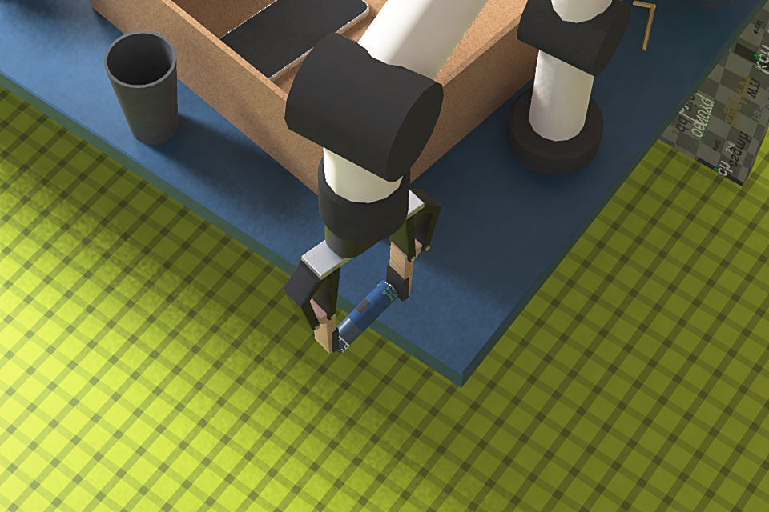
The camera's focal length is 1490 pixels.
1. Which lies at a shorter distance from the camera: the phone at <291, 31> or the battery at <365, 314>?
Of the phone at <291, 31> and the battery at <365, 314>, the lower depth value goes to the battery.
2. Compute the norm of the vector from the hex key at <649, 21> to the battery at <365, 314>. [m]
From the hex key at <649, 21> to the battery at <365, 314> it is 0.57 meters.
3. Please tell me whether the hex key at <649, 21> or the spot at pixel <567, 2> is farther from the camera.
Between the hex key at <649, 21> and the spot at pixel <567, 2>, the object deeper in the scene is the hex key at <649, 21>.
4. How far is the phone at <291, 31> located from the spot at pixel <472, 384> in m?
The distance separating the phone at <291, 31> and the spot at pixel <472, 384> is roughly 0.66 meters.
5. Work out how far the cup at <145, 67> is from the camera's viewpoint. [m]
In this image, the depth of the cup at <145, 67> is roughly 1.47 meters.
